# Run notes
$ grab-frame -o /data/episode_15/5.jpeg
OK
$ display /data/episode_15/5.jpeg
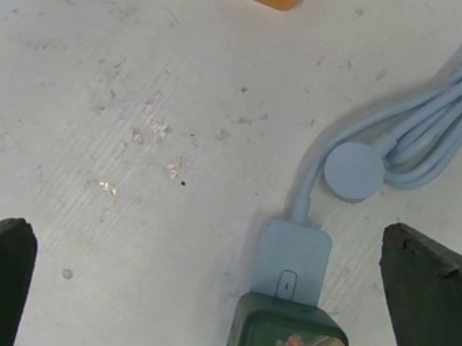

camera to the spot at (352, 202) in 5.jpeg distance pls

14.5 inches

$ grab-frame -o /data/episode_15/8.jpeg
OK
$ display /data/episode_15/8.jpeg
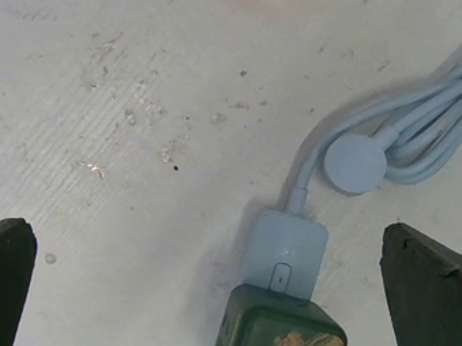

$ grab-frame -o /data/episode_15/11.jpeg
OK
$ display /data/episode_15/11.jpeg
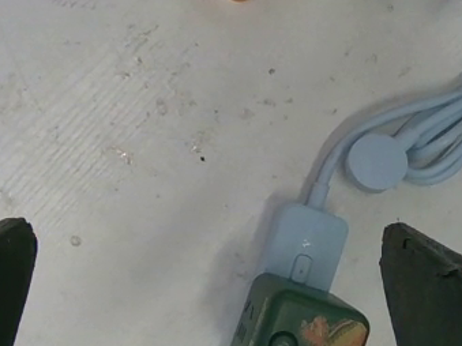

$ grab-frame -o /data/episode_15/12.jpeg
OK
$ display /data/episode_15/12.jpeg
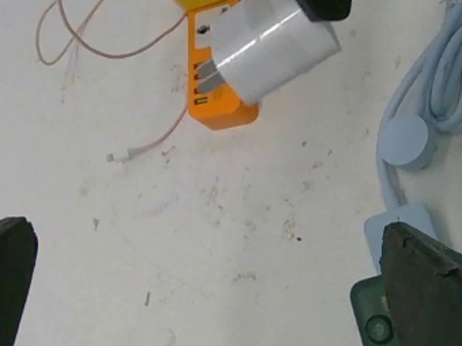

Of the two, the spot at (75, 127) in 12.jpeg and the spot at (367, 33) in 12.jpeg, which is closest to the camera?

The spot at (367, 33) in 12.jpeg

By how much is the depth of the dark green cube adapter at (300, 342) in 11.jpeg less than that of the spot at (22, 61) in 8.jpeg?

2.2 inches

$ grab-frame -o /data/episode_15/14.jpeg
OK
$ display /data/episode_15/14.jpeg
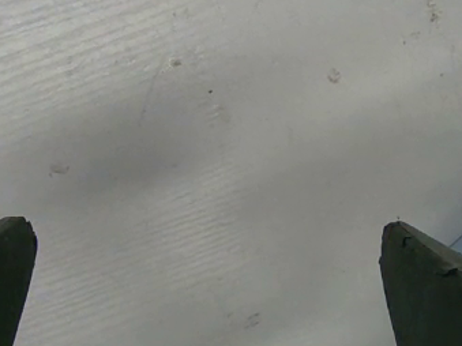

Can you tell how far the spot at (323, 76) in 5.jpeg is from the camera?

15.5 inches

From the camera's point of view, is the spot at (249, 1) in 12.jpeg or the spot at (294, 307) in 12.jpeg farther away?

The spot at (294, 307) in 12.jpeg

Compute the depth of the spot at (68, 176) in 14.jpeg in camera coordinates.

10.4 inches

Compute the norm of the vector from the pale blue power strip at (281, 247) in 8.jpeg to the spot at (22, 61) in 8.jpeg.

7.6 inches

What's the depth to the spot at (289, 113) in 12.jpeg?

18.5 inches

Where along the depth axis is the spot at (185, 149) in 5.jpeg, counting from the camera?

15.3 inches

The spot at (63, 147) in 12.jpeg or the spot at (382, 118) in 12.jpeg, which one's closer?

The spot at (382, 118) in 12.jpeg

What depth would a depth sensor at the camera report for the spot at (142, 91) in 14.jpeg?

10.5 inches

